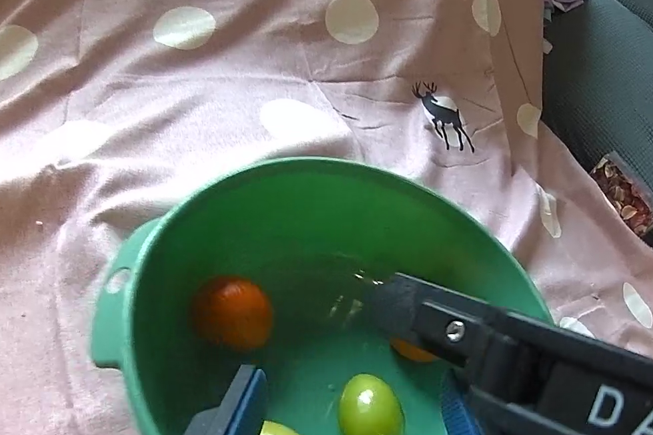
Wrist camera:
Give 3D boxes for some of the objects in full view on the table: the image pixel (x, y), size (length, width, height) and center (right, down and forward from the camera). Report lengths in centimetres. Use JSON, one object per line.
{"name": "red cherry tomato", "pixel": [233, 312], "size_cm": [4.1, 2.8, 3.6], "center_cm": [-4.9, 5.2, 19.8]}

